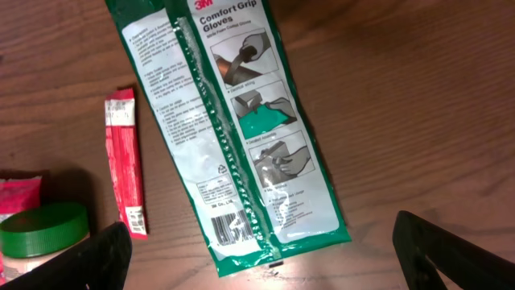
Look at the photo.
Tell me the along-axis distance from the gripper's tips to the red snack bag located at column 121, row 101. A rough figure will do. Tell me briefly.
About 167 mm.
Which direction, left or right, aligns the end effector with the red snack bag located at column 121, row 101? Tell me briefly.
Hmm, left.
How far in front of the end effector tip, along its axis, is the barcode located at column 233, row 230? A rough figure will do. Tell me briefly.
About 124 mm.
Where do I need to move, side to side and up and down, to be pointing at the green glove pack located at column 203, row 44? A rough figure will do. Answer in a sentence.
Move 46 mm left and 55 mm up to align with the green glove pack.
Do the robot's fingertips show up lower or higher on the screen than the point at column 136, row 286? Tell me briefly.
In the shot, the robot's fingertips appear higher than the point at column 136, row 286.
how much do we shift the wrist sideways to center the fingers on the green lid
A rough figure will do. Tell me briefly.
Looks like 185 mm left.
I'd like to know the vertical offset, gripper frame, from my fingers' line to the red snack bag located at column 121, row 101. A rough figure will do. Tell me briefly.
Move 5 mm up.
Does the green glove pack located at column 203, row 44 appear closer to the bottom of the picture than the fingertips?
No.
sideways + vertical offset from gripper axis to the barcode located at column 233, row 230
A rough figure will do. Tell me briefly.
It's 21 mm left and 111 mm down.
